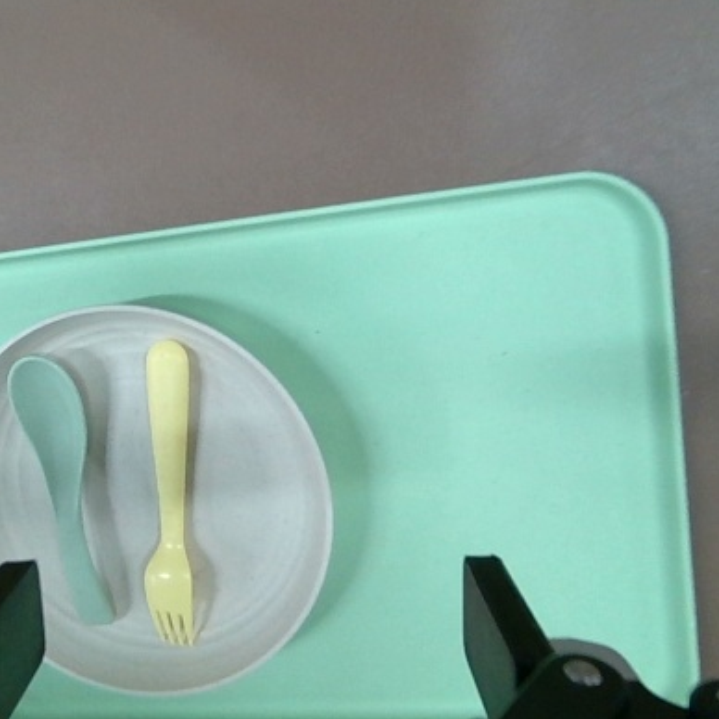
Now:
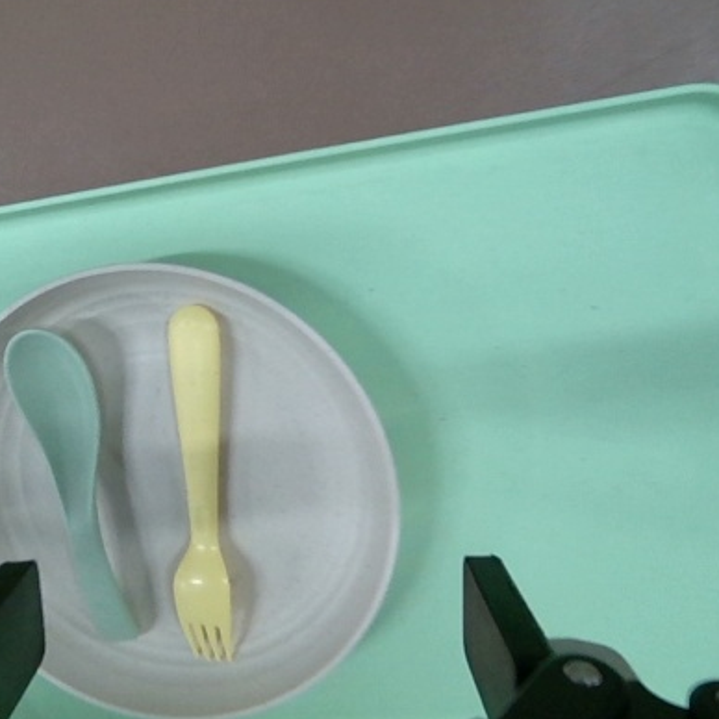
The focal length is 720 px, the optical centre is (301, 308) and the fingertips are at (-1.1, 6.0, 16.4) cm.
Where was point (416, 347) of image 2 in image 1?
[353, 381]
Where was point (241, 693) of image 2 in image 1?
[200, 673]
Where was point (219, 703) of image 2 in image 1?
[180, 680]
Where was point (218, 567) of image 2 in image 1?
[183, 564]
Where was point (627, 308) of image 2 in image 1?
[531, 354]
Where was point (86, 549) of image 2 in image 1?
[71, 543]
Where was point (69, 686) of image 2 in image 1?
[55, 662]
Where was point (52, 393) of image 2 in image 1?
[48, 410]
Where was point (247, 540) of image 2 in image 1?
[208, 541]
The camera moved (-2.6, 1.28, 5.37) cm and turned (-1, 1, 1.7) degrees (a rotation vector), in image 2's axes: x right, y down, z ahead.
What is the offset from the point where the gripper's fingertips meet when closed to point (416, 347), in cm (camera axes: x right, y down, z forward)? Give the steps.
In image 1: (353, 381)
Lens distortion: small
Without the rotation = (353, 381) rotated by (1, -1, -1.7) degrees = (342, 367)
Disparity in x = 342 − 416 = -74 px
Pixels from centre = 342 − 301 = 41 px
Depth = (focal length × move right − pixels from centre × move ahead) / disparity = (720 × (-2.6) − 41 × 5.37) / (-74) = (-1872 − 220.17) / (-74) = -2092.17 / (-74) = 28.3 cm
Right of the camera = (x − centre x) × depth / focal length = (416 − 301) × 28.3 / 720 = 4.5 cm
Down from the camera = (y − centre y) × depth / focal length = (347 − 308) × 28.3 / 720 = 1.5 cm
From the fingertips = (right, down, depth) − fingertips = (4.5, 1.5, 28.3) − (-1.1, 6.0, 16.4) = (5.6, -4.5, 11.9) cm
Would closing now pinch that exact spot? no
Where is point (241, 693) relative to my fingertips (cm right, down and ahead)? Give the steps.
In image 1: (200, 673)
Lens distortion: small
Without the rotation = (200, 673) rotated by (1, -1, -1.7) degrees = (199, 661)
Disparity in x = 199 − 241 = -42 px
Pixels from centre = 199 − 301 = -102 px
Depth = (focal length × move right − pixels from centre × move ahead) / disparity = (720 × (-2.6) − (-102) × 5.37) / (-42) = (-1872 − (-547.74)) / (-42) = -1324.26 / (-42) = 31.5 cm
Right of the camera ≈ -2.6 cm
Down from the camera ≈ 17.1 cm
From the fingertips = (right, down, depth) − fingertips = (-2.6, 17.1, 31.5) − (-1.1, 6.0, 16.4) = (-1.5, 11.1, 15.1) cm
Would closing now pinch that exact spot? no
